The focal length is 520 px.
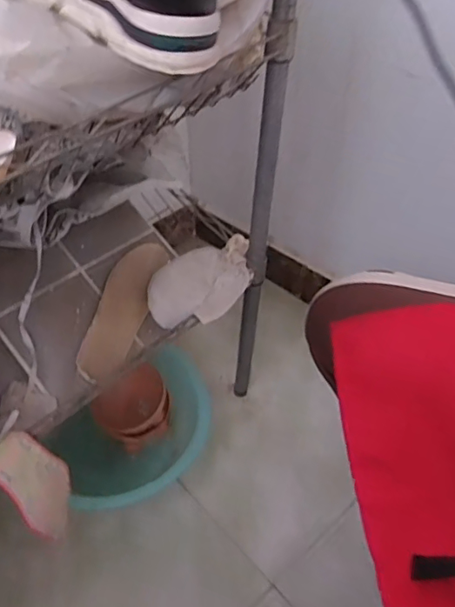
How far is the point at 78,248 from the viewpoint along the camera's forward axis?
2.469 ft

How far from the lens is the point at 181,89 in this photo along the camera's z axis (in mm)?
483

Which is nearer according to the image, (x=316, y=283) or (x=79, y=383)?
(x=79, y=383)

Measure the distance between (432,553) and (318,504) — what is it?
336mm

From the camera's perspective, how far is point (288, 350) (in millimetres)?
1082

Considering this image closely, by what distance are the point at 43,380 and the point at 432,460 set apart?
446mm

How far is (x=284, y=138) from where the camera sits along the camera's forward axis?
98.5 cm

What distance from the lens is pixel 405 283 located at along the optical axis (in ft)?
1.952

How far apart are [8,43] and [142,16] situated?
112 millimetres

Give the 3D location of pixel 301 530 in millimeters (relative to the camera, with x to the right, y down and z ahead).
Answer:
(106, 345, 838)

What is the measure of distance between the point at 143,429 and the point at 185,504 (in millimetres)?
138

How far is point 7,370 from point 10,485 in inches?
6.13

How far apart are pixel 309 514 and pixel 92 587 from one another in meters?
0.347

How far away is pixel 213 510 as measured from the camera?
2.804ft

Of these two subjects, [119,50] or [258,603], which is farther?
[258,603]

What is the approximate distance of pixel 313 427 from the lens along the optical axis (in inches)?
37.86

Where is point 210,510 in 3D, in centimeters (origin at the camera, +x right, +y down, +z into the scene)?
(-3.2, 33.0, 85.4)

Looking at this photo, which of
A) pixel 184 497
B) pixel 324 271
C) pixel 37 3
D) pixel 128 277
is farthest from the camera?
pixel 324 271

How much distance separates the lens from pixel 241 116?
1.067 metres

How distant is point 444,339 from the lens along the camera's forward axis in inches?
21.72

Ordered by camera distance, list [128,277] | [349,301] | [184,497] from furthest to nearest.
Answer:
[184,497] → [128,277] → [349,301]

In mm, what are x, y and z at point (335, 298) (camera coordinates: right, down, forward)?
(118, -7, 619)

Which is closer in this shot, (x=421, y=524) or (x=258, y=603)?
(x=421, y=524)
